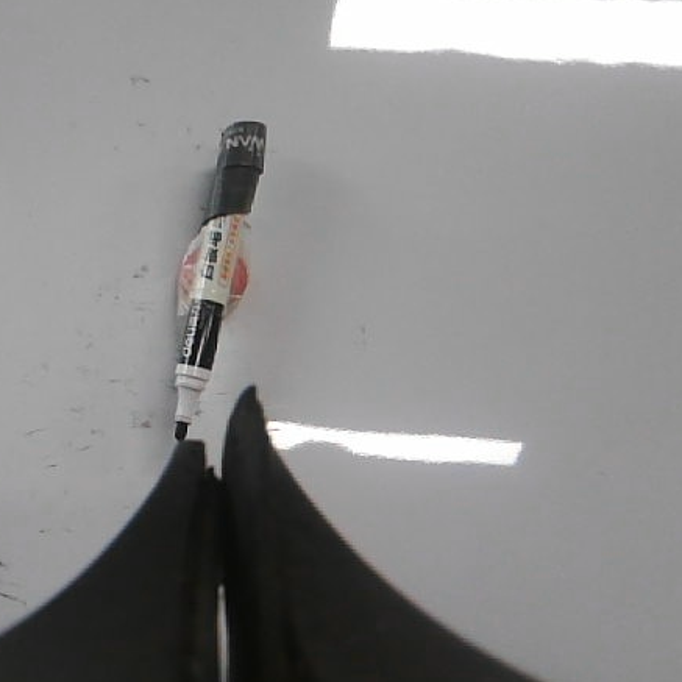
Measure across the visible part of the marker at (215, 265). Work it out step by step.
Physical span ≈ 13.6 cm
Endpoints: (175, 437), (249, 122)
Apparent span = √((249 − 175)² + (437 − 122)²) = 324 px
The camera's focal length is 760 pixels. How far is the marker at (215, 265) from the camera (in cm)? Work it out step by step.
Distance from the camera = focal length × physical span ÷ apparent span = 760 × 13.6 ÷ 324 = 31.9 cm
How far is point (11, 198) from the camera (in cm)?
34.8
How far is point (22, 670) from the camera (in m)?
0.06
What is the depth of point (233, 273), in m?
0.32
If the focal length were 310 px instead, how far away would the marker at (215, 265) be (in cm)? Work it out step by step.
Distance from the camera = focal length × physical span ÷ apparent span = 310 × 13.6 ÷ 324 = 13.0 cm
